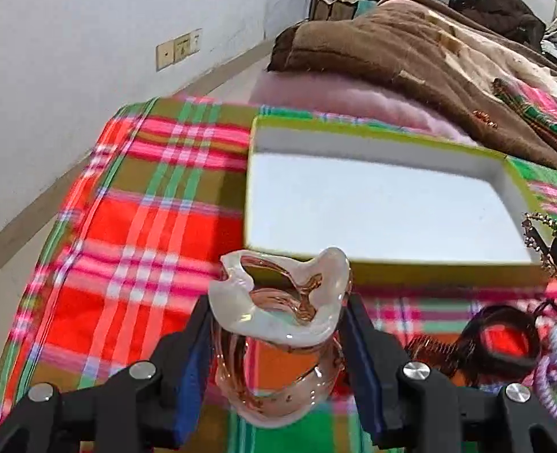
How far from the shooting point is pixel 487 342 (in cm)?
20.6

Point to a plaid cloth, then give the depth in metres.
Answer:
[145,231], 0.231 metres

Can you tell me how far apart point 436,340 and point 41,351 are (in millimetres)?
242

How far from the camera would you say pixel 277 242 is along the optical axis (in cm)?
24.3

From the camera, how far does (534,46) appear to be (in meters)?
1.655

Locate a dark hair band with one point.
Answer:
(506, 340)

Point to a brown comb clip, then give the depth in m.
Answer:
(429, 348), 0.199 m

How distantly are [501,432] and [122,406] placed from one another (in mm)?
85

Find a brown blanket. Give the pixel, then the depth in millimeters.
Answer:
(426, 59), 549 millimeters

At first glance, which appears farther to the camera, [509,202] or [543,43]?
[543,43]

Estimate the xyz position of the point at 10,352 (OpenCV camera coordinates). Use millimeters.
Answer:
(-158, 77, 154)

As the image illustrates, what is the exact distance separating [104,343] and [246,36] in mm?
1608

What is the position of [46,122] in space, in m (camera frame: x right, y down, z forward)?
(-0.583, -0.256, 0.720)

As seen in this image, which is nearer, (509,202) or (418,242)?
(418,242)

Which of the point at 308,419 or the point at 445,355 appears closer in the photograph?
the point at 308,419

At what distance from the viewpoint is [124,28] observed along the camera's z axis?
81.5 cm

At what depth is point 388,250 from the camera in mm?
252

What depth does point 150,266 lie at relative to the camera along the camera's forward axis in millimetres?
212

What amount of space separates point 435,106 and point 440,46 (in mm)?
360

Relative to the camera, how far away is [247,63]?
61.90 inches

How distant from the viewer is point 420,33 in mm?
678

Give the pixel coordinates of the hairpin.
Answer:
(537, 242)
